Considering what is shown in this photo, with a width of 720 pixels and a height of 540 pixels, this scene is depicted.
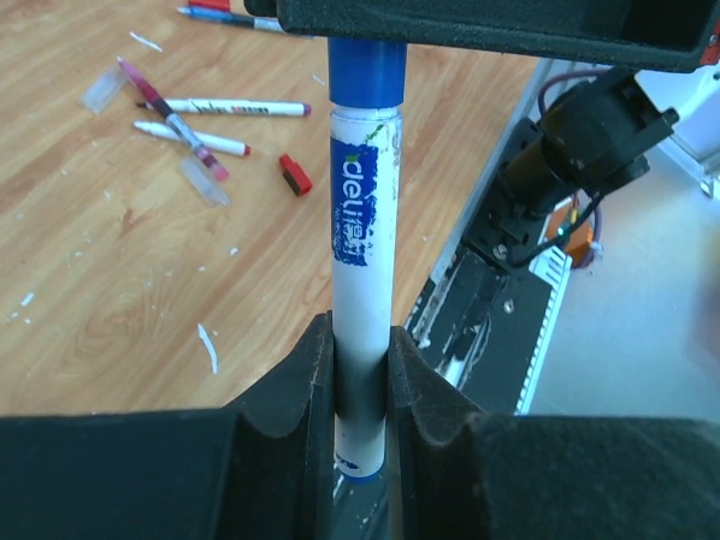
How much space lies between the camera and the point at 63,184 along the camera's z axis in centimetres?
30.5

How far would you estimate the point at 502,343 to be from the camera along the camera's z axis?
1.317ft

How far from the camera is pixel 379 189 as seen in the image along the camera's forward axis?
9.4 centimetres

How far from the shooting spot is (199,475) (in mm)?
35

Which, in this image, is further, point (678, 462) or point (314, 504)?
point (314, 504)

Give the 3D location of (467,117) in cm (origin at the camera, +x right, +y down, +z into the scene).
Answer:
(11.4, -16.1, 49.4)

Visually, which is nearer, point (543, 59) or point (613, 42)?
point (613, 42)

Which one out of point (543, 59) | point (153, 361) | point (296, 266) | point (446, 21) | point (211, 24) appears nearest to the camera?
point (446, 21)

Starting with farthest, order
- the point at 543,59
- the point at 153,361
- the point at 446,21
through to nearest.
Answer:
the point at 543,59 → the point at 153,361 → the point at 446,21

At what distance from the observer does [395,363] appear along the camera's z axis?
0.344 feet

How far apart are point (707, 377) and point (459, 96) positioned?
0.404 metres

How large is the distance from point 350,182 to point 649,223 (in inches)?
22.96

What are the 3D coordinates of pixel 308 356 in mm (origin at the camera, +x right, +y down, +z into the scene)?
(-12, 20, 109)

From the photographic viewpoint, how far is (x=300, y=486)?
0.201 ft

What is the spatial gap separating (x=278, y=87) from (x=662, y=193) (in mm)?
501

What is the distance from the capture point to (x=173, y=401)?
0.286 m

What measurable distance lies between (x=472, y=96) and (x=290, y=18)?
48.7 centimetres

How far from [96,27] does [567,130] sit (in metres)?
0.369

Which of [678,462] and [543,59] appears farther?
[543,59]

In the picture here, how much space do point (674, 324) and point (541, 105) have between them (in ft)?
0.940

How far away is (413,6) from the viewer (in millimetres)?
72

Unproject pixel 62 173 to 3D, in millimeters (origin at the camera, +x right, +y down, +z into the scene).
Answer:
(-196, -63, 307)

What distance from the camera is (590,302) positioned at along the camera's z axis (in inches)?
18.35
